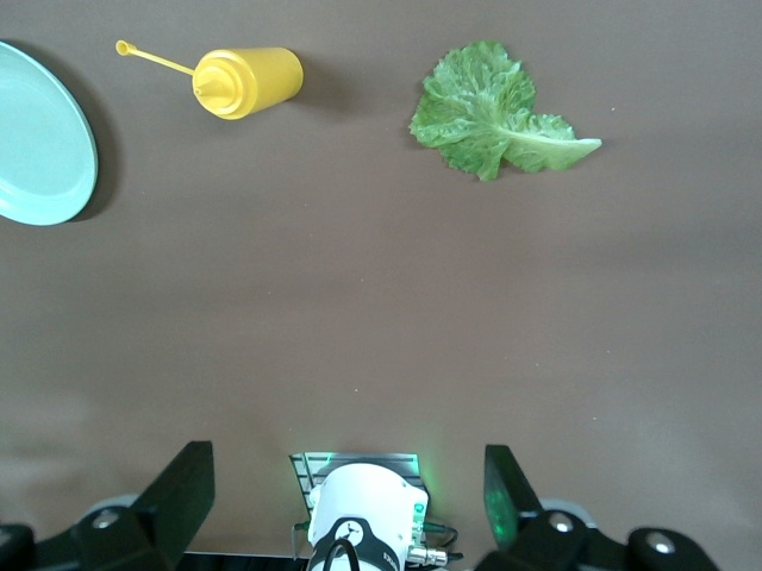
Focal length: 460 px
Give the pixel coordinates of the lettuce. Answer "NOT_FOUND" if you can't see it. <494, 113>
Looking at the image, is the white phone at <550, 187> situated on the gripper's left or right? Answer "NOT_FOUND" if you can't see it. NOT_FOUND
